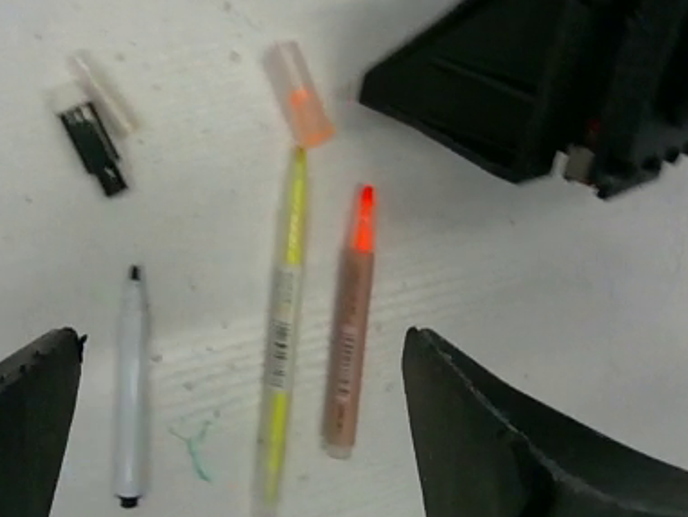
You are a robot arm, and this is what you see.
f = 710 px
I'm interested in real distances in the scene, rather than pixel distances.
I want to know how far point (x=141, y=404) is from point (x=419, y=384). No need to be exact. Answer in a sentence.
As the crow flies, point (x=141, y=404) to point (x=419, y=384) is 15 cm.
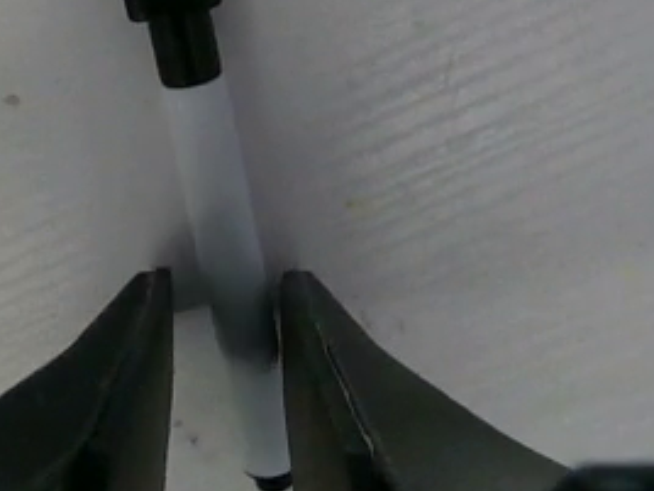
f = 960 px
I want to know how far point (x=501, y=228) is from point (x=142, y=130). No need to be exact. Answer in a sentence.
As the crow flies, point (x=501, y=228) to point (x=142, y=130) is 6 cm.
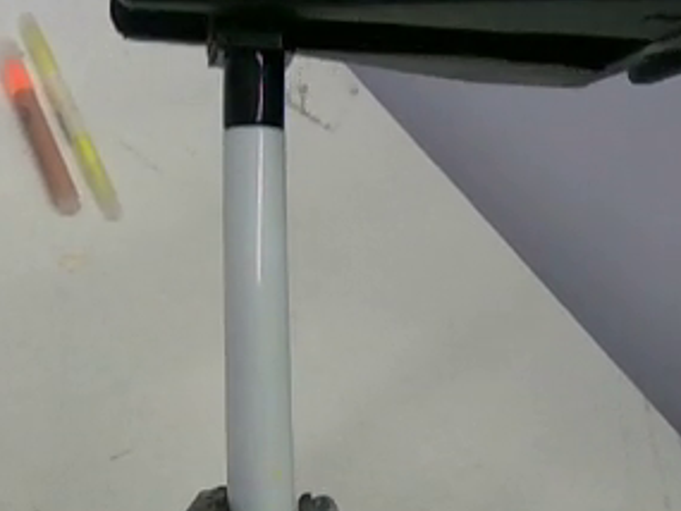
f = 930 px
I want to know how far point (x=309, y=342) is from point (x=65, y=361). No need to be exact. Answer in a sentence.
As the crow flies, point (x=309, y=342) to point (x=65, y=361) is 14 cm.
